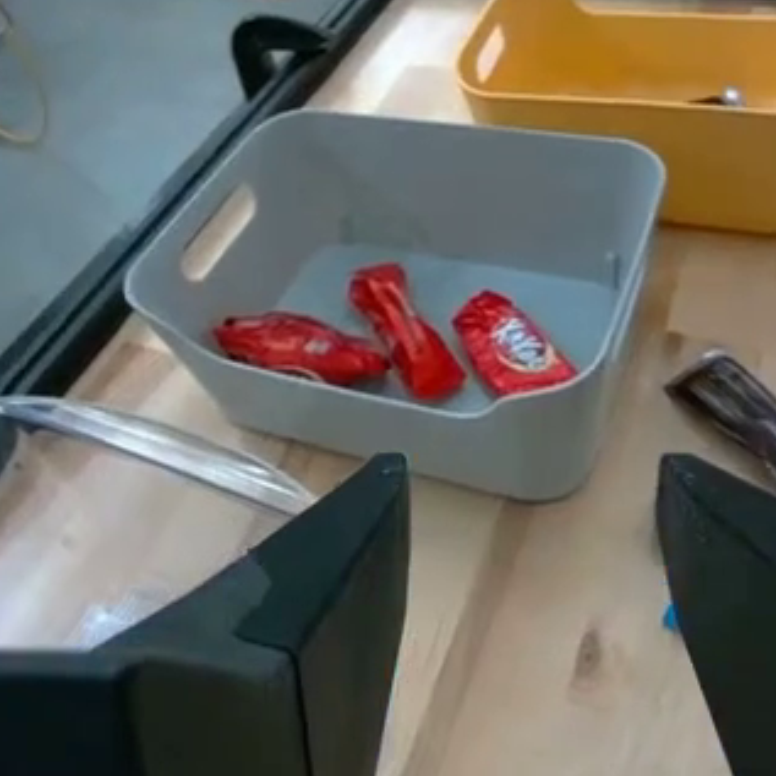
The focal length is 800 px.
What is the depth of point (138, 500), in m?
0.345
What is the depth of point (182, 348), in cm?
31.7
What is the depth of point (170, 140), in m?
2.159
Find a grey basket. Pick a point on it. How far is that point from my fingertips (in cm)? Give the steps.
Where the fingertips would meet: at (538, 486), depth ≈ 11.0 cm
Grey basket: at (605, 194), depth ≈ 34.4 cm
Forward = object depth − fingertip depth = 34.4 − 11.0 = 23.4 cm
Right of the fingertips ≈ 5.1 cm
Down from the fingertips ≈ -8.5 cm
Distance = √(forward² + right² + down²) = √(23.4² + 5.1² + (-8.5)²) = 25.4 cm
